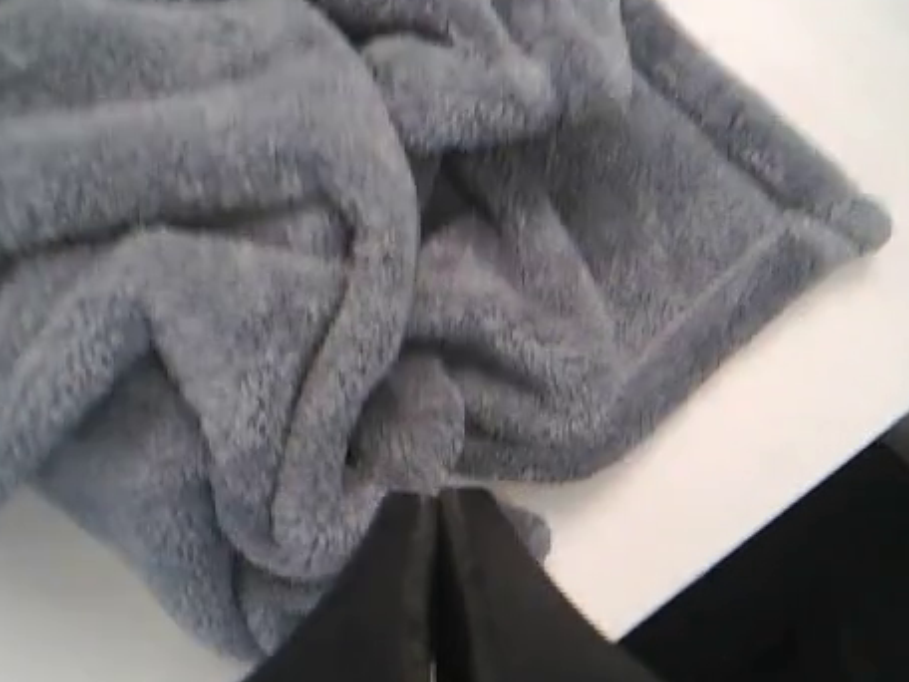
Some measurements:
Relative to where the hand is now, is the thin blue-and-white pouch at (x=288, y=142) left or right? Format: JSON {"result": null}
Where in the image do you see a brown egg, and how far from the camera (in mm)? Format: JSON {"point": null, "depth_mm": null}
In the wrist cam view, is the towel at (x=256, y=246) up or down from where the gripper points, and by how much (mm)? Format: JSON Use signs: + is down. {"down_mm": -17}
